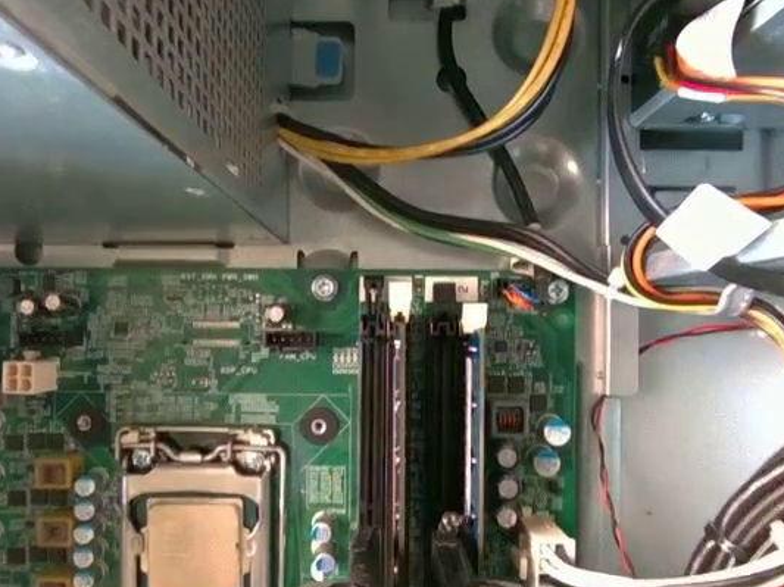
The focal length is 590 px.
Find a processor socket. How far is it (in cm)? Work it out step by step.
Pixel: (196, 539)
Opposite edges: (144, 552), (244, 552)
Size in pixels = 244 − 144 = 100 px
Real size ≈ 3.1 cm
Distance = focal length × real size / size in pixels = 590 × 3.1 / 100 = 18.3 cm
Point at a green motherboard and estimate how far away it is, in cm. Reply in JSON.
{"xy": [243, 331], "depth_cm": 18.6}
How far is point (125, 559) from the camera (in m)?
0.18
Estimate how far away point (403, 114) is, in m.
0.20
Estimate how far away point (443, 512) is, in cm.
16.8
